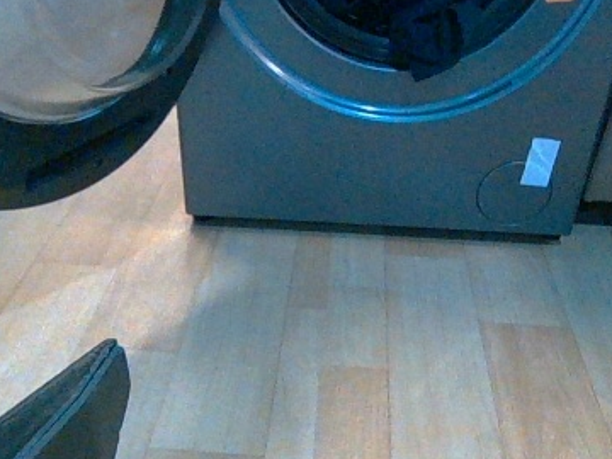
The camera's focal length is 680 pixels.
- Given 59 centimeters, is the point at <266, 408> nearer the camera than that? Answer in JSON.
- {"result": false}
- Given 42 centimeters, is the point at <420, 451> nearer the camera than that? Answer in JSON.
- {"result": false}
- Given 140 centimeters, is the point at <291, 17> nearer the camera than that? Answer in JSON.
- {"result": true}
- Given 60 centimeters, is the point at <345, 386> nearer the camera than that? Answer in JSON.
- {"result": false}
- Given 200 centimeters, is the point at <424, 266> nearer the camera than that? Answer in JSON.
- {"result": true}
